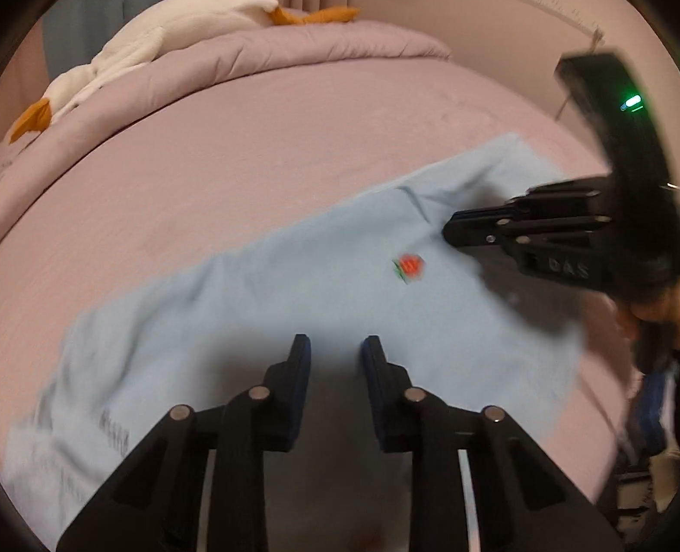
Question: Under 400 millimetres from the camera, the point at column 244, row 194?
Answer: yes

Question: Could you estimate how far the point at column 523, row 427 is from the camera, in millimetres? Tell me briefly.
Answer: 97 millimetres from the camera.

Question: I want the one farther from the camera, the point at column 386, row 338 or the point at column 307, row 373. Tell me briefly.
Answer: The point at column 386, row 338.

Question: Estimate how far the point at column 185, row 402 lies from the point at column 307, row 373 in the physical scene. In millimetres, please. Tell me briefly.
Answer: Roughly 61 millimetres in a straight line.

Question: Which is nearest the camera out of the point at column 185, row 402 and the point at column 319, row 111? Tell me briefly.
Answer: The point at column 185, row 402, I think.

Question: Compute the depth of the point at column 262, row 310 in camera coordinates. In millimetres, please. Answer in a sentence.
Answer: Its depth is about 120 millimetres.

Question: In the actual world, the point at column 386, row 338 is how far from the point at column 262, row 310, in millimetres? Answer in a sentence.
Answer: It comes to 59 millimetres.

